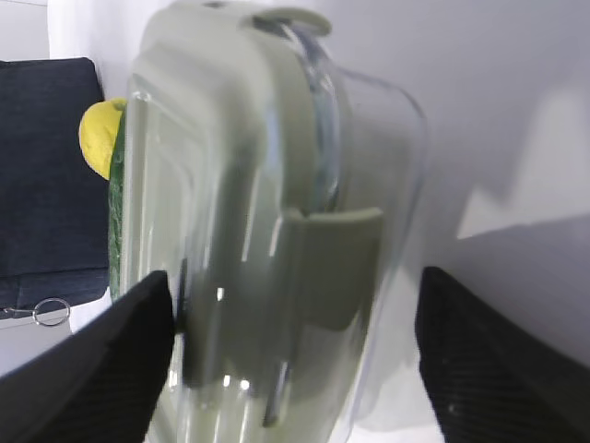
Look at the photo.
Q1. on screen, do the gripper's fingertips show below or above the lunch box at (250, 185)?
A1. Below

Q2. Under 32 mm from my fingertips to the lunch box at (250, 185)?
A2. No

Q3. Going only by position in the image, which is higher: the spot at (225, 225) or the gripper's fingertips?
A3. The spot at (225, 225)

